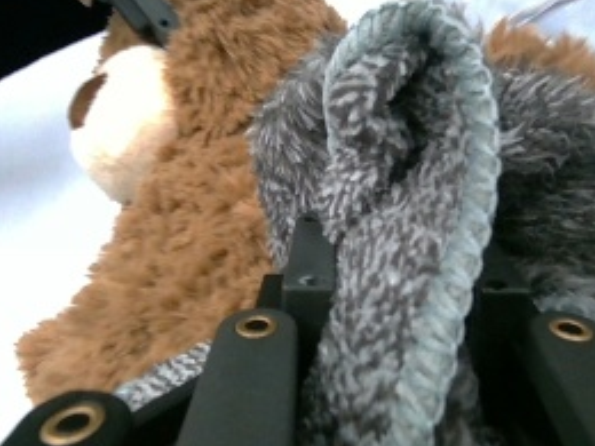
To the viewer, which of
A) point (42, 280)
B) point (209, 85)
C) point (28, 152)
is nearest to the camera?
point (209, 85)

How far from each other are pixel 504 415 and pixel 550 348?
17 mm

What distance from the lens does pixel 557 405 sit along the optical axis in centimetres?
5.6

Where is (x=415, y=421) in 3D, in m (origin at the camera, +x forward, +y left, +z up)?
(0.061, -0.015, -0.025)

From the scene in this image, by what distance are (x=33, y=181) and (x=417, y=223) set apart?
1.229 ft

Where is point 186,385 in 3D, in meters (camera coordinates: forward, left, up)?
(0.073, 0.016, -0.023)

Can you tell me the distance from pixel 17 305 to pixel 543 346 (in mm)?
313

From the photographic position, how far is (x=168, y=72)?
20.1cm

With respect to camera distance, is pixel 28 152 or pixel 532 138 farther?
pixel 28 152

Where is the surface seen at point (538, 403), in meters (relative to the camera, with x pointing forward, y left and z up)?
(0.065, -0.032, -0.024)

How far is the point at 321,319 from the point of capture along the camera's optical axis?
0.253 feet

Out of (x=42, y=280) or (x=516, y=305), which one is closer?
(x=516, y=305)

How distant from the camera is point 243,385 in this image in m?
0.060

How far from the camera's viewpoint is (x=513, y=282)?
0.075 m

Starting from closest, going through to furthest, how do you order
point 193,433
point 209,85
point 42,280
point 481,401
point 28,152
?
point 193,433 → point 481,401 → point 209,85 → point 42,280 → point 28,152

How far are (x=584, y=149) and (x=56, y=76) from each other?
0.493m

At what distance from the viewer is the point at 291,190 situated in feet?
0.350

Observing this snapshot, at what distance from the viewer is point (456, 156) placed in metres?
0.074

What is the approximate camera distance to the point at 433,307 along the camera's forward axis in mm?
66

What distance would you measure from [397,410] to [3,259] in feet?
1.115

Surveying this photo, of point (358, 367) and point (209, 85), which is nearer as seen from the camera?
point (358, 367)

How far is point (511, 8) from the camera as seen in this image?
0.352m

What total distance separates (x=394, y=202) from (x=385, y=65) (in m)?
0.022
